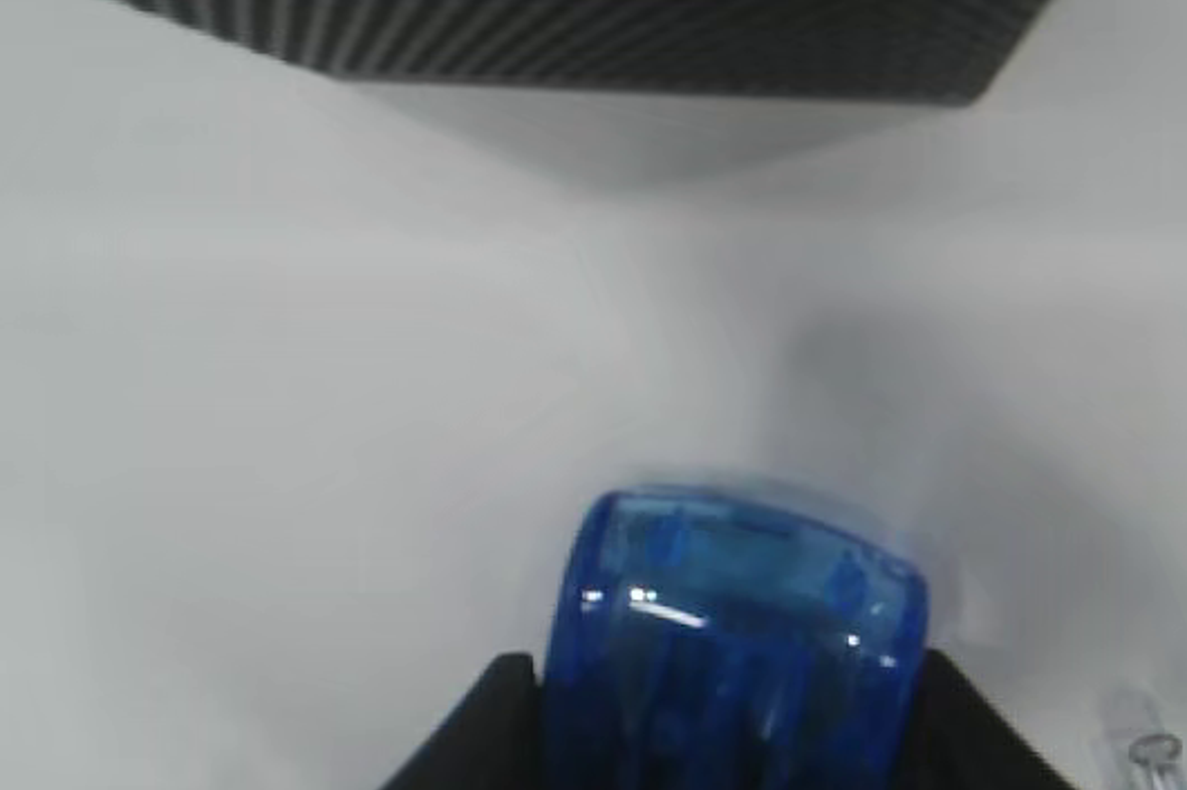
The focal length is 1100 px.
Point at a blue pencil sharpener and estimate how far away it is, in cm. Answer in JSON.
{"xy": [740, 641], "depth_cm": 10.4}
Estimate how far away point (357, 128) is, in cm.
11.9
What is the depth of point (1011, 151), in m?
0.11
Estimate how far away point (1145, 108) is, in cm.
10.9
